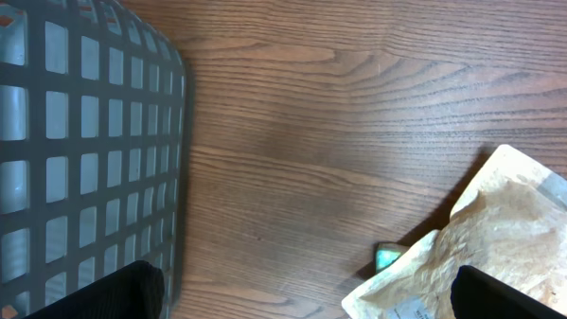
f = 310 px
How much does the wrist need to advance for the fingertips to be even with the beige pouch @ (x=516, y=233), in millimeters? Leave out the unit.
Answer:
121
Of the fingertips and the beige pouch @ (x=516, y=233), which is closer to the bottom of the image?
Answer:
the fingertips
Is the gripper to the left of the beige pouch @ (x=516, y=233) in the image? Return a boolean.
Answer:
true
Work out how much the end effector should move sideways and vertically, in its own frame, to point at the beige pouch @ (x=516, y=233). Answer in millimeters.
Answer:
right: 166, down: 75
